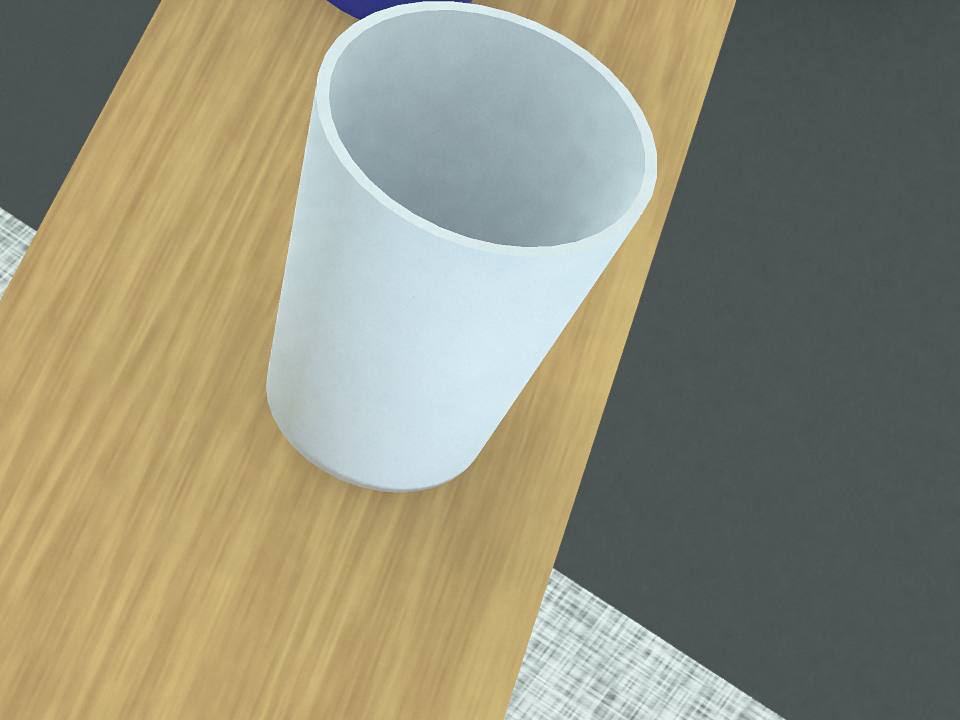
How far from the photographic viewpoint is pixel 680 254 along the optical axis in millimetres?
2804

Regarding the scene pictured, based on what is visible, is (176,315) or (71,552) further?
(176,315)

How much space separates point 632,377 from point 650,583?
8.61 inches

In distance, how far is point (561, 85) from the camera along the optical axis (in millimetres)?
769

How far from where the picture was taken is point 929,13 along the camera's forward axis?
3.134 metres

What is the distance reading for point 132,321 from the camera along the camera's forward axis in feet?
2.636

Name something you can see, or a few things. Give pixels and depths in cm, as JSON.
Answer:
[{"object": "cup", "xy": [414, 295], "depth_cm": 72.6}]

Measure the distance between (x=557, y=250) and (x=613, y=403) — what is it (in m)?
1.948

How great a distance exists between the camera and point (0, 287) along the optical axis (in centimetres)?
145.1

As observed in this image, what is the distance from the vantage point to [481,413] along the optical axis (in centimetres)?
77.0

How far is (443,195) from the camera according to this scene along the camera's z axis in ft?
2.616

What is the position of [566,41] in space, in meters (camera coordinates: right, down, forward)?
(0.021, -0.076, 0.765)

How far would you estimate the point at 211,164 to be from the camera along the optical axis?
2.783ft

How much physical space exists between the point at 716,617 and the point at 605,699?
1.154 m

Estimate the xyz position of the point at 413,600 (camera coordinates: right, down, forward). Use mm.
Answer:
(-16, 58, 770)

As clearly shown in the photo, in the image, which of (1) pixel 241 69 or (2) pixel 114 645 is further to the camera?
(1) pixel 241 69

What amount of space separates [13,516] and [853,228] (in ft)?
7.191

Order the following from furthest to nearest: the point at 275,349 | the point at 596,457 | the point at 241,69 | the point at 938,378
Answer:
the point at 938,378, the point at 596,457, the point at 241,69, the point at 275,349
